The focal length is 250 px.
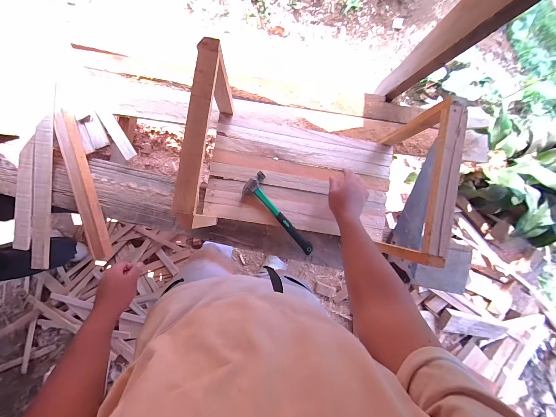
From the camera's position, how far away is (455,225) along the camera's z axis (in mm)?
1354

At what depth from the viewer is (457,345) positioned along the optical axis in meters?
1.373

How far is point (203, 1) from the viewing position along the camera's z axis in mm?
1854

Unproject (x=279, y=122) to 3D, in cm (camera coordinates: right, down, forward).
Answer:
(0.4, -25.8, 75.2)

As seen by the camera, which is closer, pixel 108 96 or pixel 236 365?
pixel 236 365

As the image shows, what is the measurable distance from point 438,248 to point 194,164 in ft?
1.555

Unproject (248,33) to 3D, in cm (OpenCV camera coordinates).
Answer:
(-23.6, -138.3, 198.8)

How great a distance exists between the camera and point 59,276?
1.265 meters

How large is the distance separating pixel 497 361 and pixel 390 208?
110.3 cm

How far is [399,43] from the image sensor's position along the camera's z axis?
2.174m

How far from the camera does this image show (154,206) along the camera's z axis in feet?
2.334

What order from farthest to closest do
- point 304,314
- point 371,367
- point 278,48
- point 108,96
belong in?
point 278,48 > point 108,96 > point 304,314 > point 371,367

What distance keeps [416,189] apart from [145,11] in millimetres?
2142

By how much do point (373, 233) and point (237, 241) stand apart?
0.397 m

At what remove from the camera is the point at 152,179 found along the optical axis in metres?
0.716

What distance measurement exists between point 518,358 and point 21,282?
279.3 centimetres

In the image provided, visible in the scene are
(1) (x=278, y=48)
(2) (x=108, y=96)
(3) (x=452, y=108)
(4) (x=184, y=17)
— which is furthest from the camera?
(1) (x=278, y=48)

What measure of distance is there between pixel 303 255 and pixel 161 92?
24.38 inches

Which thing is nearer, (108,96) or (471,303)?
(108,96)

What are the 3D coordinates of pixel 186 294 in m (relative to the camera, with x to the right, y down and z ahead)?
(-0.190, 0.180, 0.525)

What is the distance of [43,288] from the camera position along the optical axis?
4.126 feet

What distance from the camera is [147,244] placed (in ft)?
4.239

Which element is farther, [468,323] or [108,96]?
[468,323]
